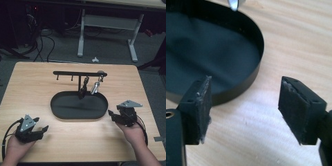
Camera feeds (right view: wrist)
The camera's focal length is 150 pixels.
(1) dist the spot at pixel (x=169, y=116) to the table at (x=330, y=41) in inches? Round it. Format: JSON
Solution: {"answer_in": 10}
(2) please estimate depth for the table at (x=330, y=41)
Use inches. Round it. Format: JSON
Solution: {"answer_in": 10}
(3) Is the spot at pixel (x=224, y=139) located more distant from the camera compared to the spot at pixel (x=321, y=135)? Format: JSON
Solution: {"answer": true}
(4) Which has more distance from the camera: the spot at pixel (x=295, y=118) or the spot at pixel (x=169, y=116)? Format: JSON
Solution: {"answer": "spot at pixel (x=295, y=118)"}
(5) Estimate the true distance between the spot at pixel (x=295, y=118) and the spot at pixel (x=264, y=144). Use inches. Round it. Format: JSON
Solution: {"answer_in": 3}
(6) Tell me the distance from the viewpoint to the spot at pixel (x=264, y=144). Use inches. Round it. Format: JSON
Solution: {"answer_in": 6}
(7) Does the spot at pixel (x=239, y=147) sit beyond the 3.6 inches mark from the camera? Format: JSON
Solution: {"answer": true}
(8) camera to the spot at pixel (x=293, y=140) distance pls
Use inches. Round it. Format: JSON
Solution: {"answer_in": 6}
